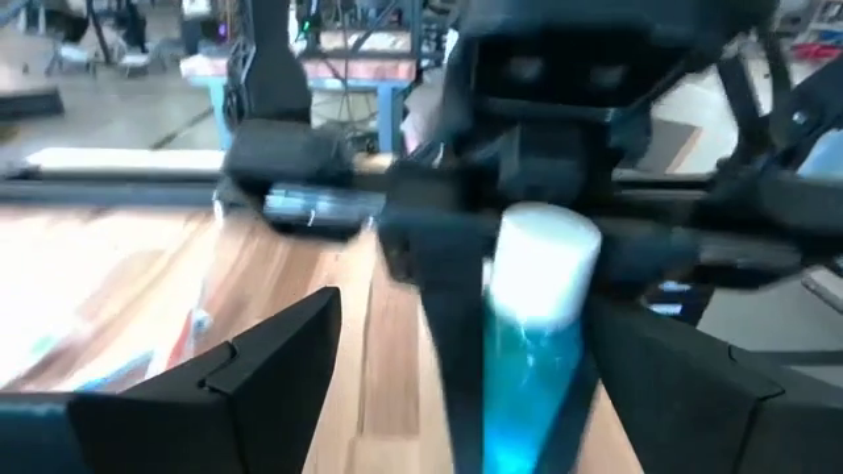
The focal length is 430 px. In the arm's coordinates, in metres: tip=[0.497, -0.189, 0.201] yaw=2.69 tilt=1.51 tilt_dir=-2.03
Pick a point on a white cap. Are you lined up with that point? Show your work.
White cap: at (544, 267)
Going straight down, the gripper lands at: (463, 315)
Offset right in the picture ≈ 0.016 m
Offset up in the picture ≈ -0.008 m (as if seen from straight overhead; perspective puts the point's pixel above the landing spot)
Picture right, in the arm's axes = (cos(yaw), sin(yaw)) = (cos(2.69), sin(2.69)) = (-0.900, 0.436)
Picture up, in the arm's axes = (-sin(yaw), cos(yaw)) = (-0.436, -0.900)
Move = offset right · picture right + offset up · picture up = 0.016 · (-0.900, 0.436) + (-0.008) · (-0.436, -0.900) = (-0.011, 0.014) m
New position = tip + move = (0.497, -0.189) + (-0.011, 0.014) = (0.486, -0.175) m
Distance to move = √((-0.011)² + 0.014²) = 0.018 m
Lined up (within 0.02 m)? 0.018 < 0.02, so yes
